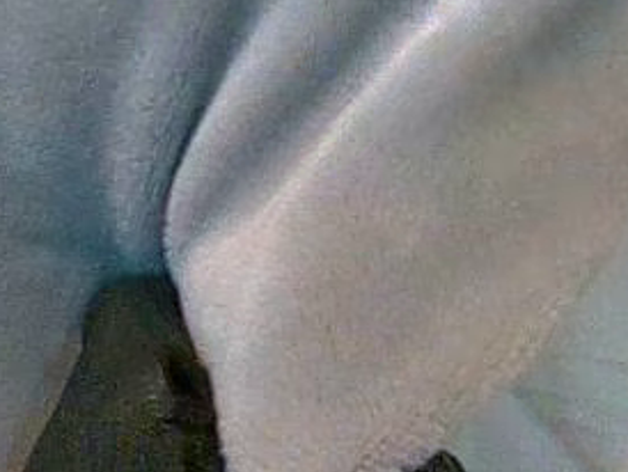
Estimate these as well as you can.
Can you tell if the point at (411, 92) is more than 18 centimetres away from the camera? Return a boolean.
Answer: False
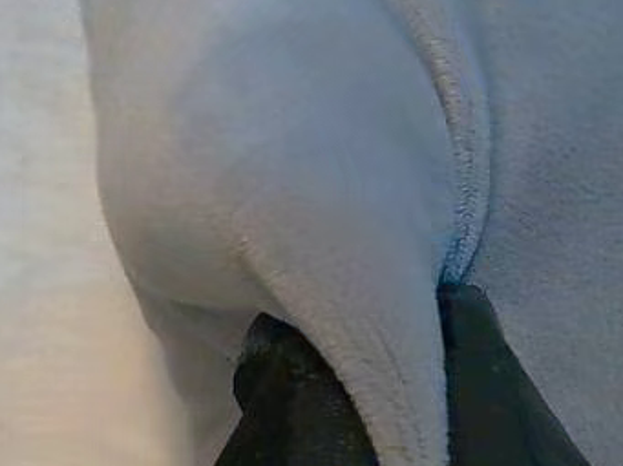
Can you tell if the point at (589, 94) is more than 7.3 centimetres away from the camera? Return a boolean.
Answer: True
